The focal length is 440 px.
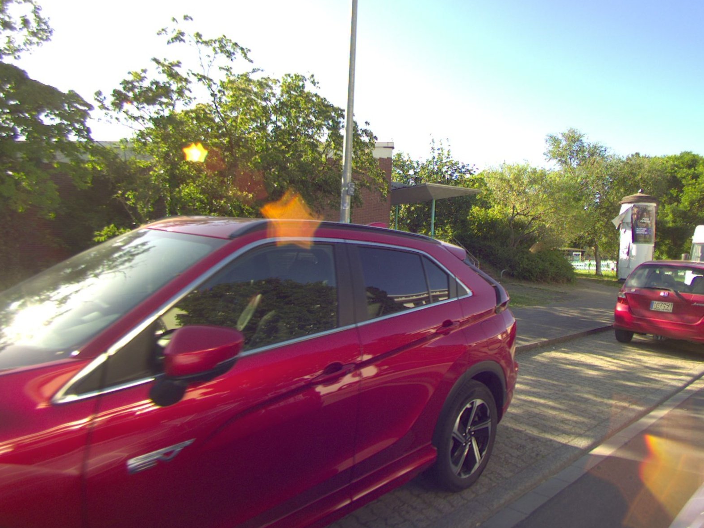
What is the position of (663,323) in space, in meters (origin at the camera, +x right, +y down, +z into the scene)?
(5.07, 0.94, 7.10)

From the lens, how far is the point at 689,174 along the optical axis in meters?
29.0

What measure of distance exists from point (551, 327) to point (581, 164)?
2230 centimetres

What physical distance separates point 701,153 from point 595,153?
9.44 meters

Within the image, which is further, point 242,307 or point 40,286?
point 242,307

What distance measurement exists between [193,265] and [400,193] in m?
20.4

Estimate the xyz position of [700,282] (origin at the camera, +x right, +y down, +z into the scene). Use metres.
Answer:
(5.81, 0.30, 7.26)

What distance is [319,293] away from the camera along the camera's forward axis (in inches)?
147

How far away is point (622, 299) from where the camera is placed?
298 inches

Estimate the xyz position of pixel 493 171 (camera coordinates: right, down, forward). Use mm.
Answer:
(6011, -3796, 18729)

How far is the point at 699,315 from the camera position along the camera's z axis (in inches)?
268

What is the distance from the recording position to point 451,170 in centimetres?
3310

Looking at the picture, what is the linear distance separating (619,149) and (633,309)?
77.2 ft

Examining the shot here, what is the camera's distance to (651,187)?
24.3m

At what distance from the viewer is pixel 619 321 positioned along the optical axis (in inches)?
302

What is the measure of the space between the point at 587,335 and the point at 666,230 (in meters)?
26.8

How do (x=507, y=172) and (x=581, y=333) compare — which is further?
(x=507, y=172)

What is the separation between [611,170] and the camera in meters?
25.2

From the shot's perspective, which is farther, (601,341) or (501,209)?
(501,209)

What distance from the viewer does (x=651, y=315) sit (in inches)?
285

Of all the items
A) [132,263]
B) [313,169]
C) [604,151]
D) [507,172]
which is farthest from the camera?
[604,151]

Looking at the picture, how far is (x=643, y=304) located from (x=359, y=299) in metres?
6.28

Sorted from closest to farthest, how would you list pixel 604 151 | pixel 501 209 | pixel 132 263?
1. pixel 132 263
2. pixel 501 209
3. pixel 604 151
